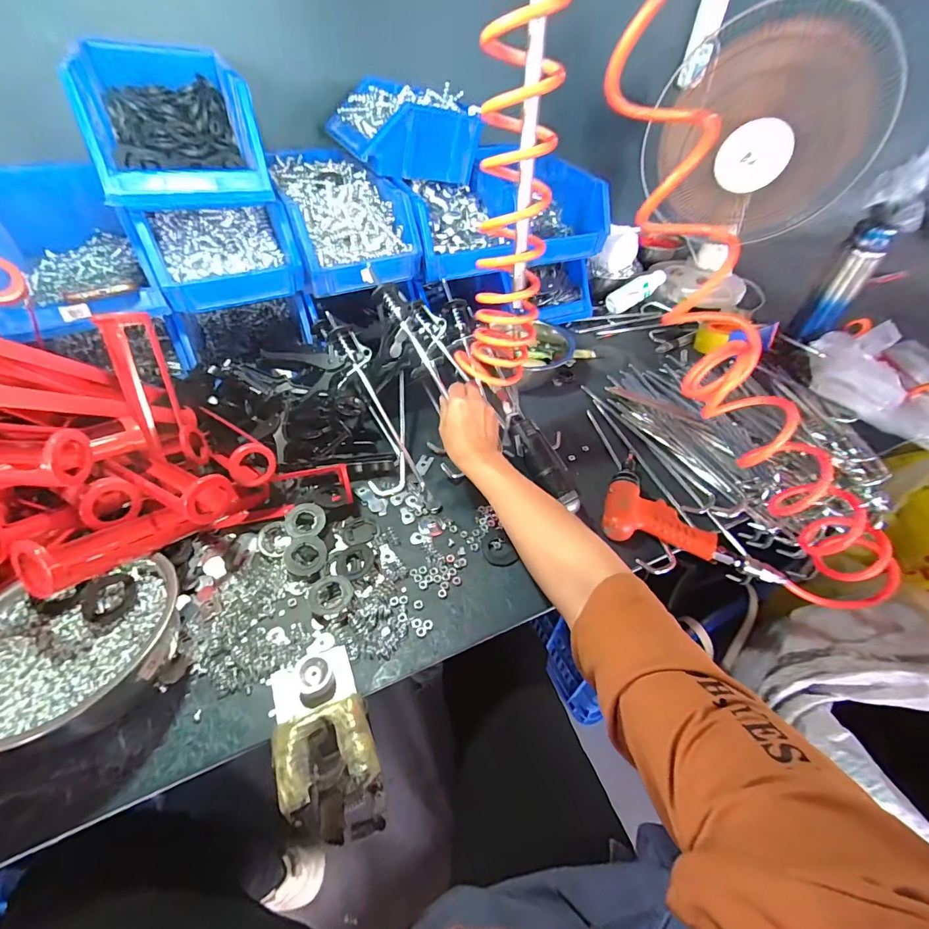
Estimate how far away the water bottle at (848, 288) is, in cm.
98.7
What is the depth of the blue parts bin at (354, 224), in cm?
78.7
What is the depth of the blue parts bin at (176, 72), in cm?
61.3
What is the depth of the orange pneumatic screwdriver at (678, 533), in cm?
58.5
